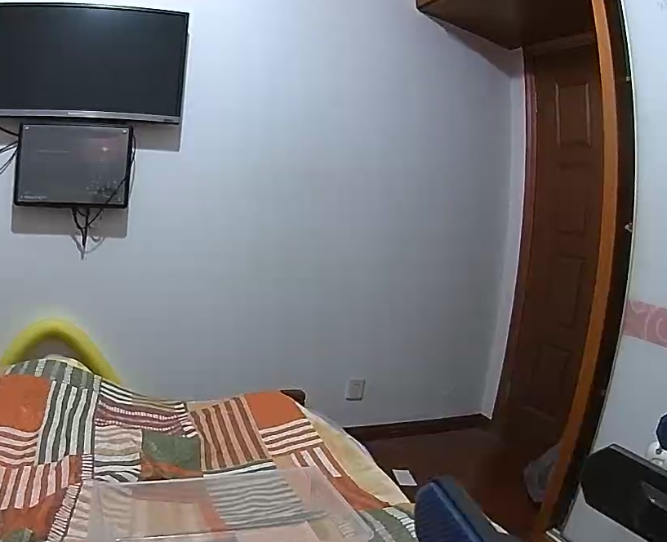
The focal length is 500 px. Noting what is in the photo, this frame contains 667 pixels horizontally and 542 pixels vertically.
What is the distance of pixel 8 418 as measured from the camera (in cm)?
72.3

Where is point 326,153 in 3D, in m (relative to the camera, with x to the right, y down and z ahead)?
(-0.016, -0.466, 1.976)

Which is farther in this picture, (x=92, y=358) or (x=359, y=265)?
(x=359, y=265)

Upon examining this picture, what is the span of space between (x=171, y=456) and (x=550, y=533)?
1274 millimetres

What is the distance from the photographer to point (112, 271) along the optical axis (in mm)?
1630

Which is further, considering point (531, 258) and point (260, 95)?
point (531, 258)

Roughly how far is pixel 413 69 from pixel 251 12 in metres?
0.770

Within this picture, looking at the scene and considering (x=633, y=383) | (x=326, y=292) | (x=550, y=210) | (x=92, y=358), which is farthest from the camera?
(x=550, y=210)

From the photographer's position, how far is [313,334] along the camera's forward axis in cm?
203.6

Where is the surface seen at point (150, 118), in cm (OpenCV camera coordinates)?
(-59.3, -53.3, 157.5)

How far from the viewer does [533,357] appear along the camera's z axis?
2295 mm

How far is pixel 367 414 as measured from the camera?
222.9cm

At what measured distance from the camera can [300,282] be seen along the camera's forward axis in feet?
6.502

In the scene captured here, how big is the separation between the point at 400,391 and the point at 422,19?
1.750m

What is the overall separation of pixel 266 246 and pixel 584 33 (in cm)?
182.8

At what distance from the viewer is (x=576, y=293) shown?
2.096m

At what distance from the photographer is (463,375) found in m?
2.482

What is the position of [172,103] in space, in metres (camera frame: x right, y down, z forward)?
(-0.524, -0.593, 1.608)

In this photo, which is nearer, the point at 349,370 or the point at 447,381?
the point at 349,370

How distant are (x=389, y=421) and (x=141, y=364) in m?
1.193

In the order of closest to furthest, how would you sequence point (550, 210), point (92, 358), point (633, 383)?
point (633, 383), point (92, 358), point (550, 210)

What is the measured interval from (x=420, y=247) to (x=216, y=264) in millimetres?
929

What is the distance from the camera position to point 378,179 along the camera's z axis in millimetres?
2103
